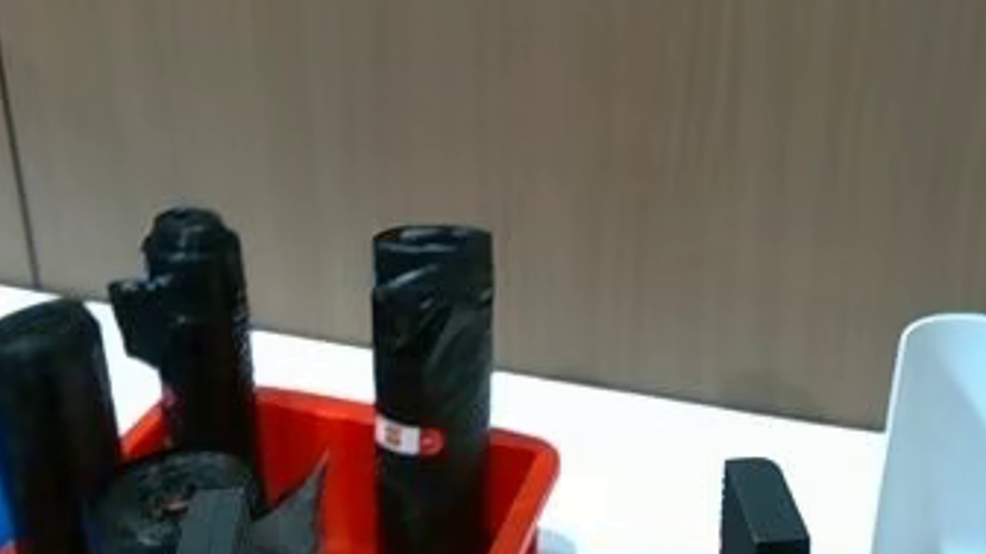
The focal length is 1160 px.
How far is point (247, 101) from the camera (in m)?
0.650
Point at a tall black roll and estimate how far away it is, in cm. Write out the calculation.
Pixel: (429, 294)
Endpoints: (377, 433), (485, 433)
Size in pixels = 485 - 377 = 108 px
Actual size ≈ 4.1 cm
Depth = focal length * actual size / size in pixels = 1160 * 4.1 / 108 = 44.0 cm
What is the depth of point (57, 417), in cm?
36.4
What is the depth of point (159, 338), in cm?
44.9
